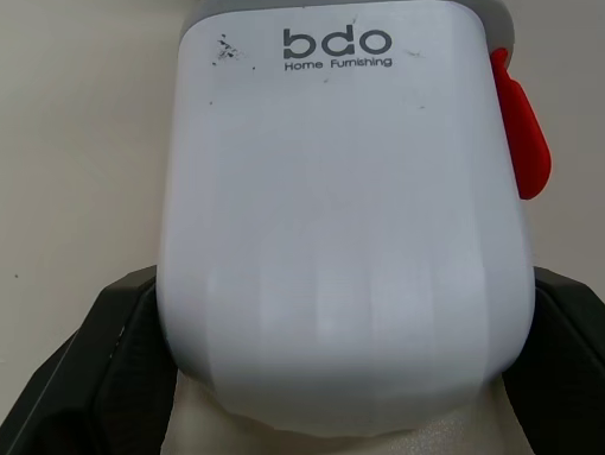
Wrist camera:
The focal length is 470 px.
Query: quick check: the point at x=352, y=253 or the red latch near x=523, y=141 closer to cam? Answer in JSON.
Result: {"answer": "point at x=352, y=253"}
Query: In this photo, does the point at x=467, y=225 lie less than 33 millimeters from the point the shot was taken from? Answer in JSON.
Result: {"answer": false}
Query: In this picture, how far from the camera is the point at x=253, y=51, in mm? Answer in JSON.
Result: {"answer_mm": 87}
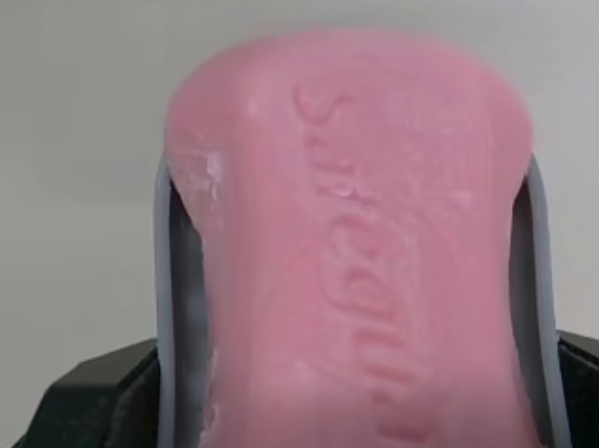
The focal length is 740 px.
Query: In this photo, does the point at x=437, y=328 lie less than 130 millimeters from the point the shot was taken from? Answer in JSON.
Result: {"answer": true}
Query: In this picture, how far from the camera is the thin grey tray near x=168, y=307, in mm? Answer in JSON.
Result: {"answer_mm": 86}
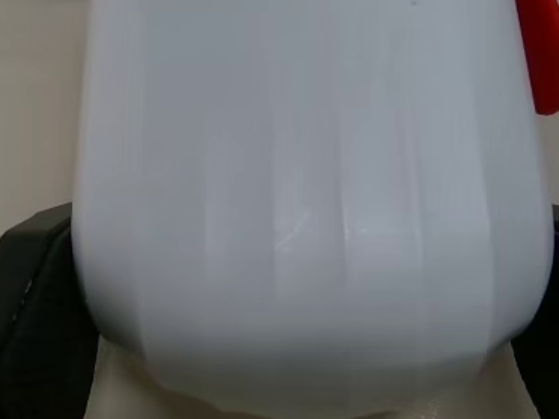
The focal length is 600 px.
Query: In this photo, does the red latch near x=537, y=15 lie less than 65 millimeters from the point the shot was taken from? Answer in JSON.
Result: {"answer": false}
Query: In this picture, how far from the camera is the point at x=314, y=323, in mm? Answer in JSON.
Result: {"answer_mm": 67}
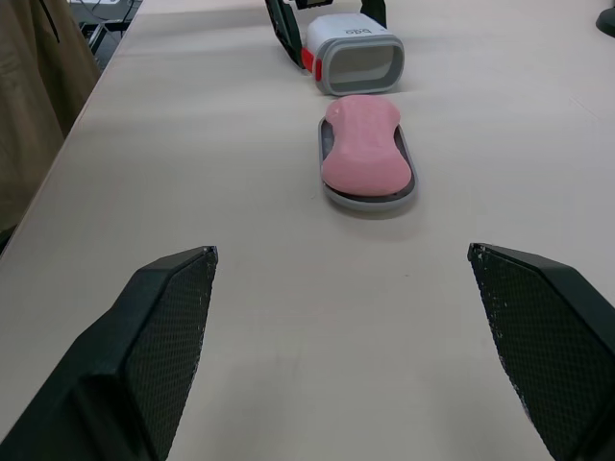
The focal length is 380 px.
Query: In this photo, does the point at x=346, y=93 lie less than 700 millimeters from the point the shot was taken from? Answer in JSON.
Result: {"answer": true}
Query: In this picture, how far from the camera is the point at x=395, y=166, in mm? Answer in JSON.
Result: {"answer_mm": 203}
